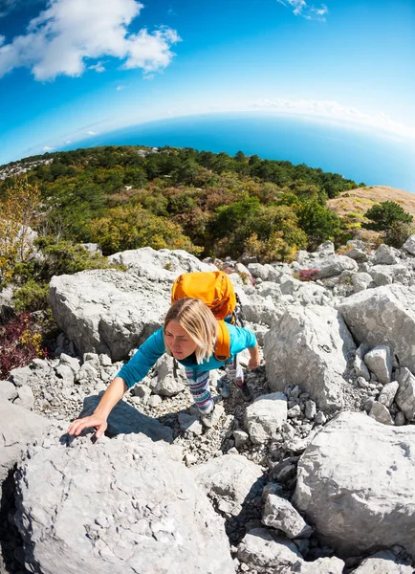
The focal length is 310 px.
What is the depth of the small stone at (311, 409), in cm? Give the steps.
Edges: (310, 399), (310, 420)
Physical span ~ 23.7 cm
Apparent span = 420 - 399 = 21 px
Depth = focal length * physical span / apparent span = 310 * 23.7 / 21 = 349.9 cm
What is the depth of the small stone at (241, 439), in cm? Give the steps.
Edges: (238, 429), (238, 448)
Physical span ~ 22.3 cm
Apparent span = 448 - 429 = 19 px
Depth = focal length * physical span / apparent span = 310 * 22.3 / 19 = 363.8 cm
